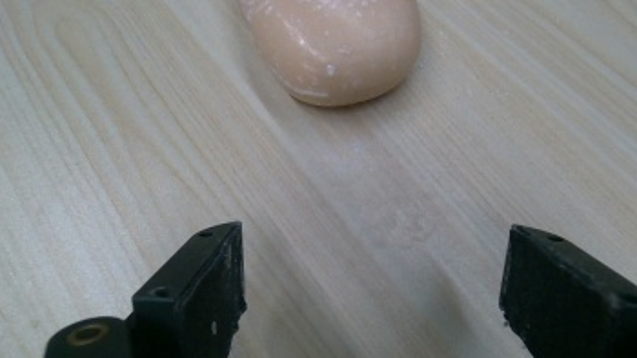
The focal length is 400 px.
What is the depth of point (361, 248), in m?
0.127
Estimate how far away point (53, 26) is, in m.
0.145
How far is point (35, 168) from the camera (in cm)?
12.9
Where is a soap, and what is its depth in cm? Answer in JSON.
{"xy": [337, 44], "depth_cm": 12.0}
